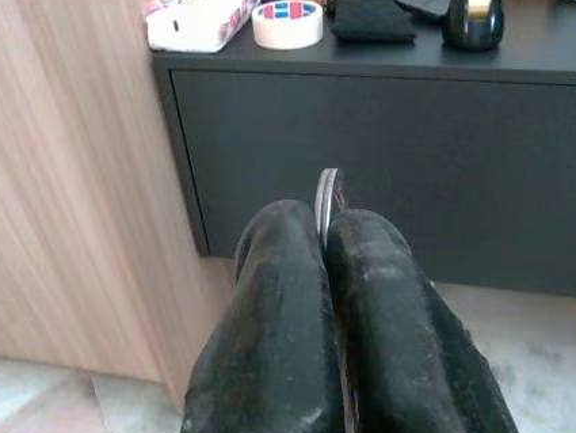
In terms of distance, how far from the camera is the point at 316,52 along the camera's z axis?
0.672 m

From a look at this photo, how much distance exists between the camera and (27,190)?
66.2 cm

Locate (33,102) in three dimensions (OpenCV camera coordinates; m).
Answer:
(-0.263, -0.117, 0.572)

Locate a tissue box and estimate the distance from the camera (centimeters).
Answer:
[199,11], 65.3 centimeters

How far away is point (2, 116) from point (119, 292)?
27.1 cm

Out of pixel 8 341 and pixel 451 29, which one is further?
pixel 8 341

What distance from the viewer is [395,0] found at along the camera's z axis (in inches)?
29.09

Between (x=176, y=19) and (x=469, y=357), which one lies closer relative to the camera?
(x=469, y=357)

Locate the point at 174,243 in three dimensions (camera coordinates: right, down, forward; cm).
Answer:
(-17.0, 4.1, 81.6)

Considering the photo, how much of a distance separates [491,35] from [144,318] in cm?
58.2

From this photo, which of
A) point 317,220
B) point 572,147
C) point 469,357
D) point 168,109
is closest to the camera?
point 469,357

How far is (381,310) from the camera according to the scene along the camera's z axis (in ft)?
0.209

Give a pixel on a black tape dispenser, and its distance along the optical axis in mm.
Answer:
(472, 18), 633 mm

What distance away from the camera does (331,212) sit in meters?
0.095

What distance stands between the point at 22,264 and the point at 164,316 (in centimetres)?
20.8

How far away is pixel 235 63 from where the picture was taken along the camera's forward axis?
67.3 cm

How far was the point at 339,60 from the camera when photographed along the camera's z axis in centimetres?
65.0

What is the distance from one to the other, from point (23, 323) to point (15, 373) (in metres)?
0.215

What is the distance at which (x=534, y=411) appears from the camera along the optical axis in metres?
0.882
